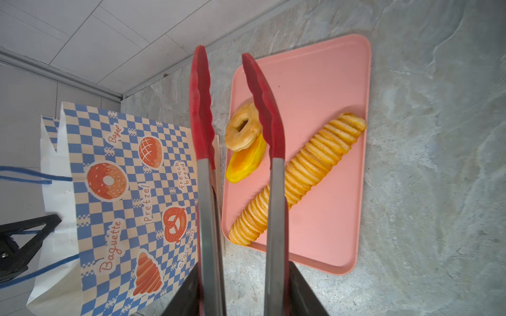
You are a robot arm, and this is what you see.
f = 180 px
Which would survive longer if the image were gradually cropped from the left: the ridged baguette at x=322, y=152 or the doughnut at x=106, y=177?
the ridged baguette
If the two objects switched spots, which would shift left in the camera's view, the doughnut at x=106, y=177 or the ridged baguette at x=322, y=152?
the ridged baguette
